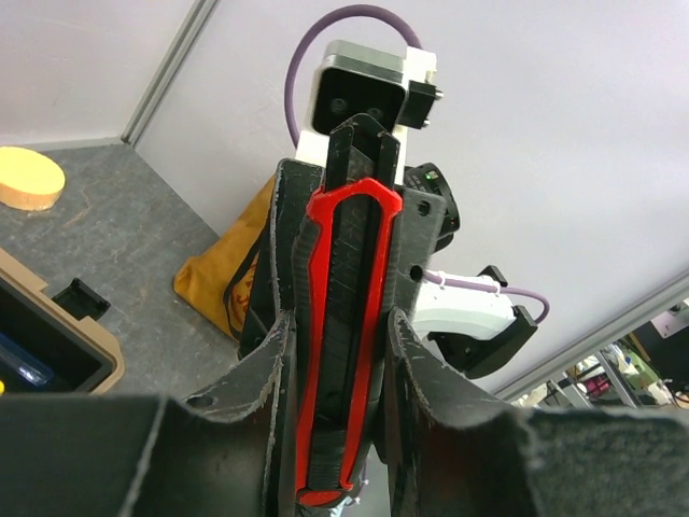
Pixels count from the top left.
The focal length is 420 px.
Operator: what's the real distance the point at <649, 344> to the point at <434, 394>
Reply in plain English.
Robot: Around 78.1 inches.
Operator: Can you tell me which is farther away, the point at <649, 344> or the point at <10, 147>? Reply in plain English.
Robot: It would be the point at <649, 344>.
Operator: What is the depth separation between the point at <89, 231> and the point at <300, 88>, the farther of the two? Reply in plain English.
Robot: About 4.5 inches further away.
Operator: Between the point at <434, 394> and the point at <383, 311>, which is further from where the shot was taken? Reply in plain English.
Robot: Farther: the point at <383, 311>
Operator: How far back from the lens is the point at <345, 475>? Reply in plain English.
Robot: Roughly 6.2 inches from the viewpoint.
